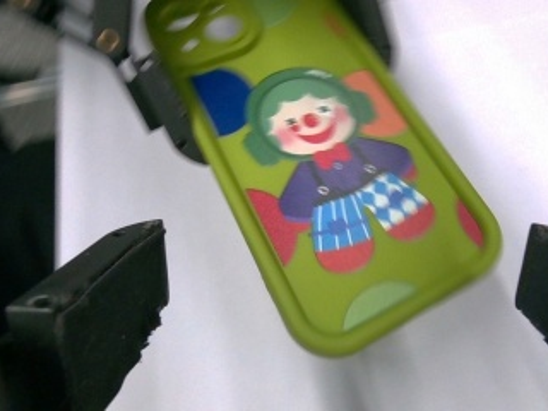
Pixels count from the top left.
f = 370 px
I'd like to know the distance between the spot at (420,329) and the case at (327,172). 9.9 cm
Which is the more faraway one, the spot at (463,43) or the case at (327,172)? The spot at (463,43)
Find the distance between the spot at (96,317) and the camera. 6.5 cm
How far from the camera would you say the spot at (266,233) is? 11.6 cm
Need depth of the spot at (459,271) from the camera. 10.8 cm
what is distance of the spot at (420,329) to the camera 17.1 cm
